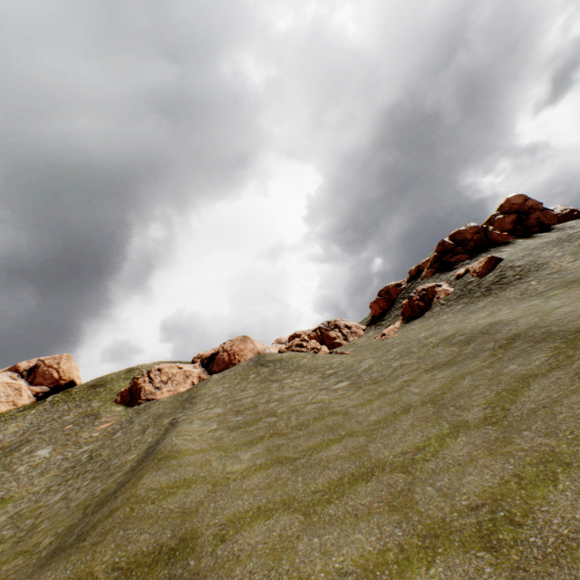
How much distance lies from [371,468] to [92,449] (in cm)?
3071

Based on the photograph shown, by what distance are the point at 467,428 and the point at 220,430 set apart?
1370cm

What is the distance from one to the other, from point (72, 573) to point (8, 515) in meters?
17.7

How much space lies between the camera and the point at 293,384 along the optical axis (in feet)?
81.0

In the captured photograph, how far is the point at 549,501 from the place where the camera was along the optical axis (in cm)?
545

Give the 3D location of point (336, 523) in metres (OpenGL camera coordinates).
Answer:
(1.16, -5.80, -7.21)

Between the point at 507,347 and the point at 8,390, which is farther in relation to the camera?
the point at 8,390

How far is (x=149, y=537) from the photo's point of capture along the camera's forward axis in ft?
29.9

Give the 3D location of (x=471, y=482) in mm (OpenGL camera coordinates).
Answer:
(4244, -4498, -6773)

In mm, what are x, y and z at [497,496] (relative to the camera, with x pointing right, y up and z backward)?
(4362, -4324, -6082)

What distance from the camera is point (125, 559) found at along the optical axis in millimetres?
8492

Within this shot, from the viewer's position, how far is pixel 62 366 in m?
66.2

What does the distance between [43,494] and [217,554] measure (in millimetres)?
22591

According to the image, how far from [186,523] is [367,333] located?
38.8m

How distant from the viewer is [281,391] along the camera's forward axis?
23219 mm

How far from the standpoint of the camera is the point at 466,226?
39969mm

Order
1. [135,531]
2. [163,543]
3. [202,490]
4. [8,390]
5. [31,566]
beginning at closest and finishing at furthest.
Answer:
[163,543] < [135,531] < [202,490] < [31,566] < [8,390]

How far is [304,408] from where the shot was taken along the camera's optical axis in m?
17.6

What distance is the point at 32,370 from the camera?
2539 inches

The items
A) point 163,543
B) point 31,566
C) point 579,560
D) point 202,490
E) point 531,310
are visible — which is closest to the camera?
point 579,560

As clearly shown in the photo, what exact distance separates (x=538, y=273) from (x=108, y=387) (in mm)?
69234

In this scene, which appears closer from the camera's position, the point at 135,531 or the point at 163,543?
the point at 163,543

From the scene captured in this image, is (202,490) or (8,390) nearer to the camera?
(202,490)
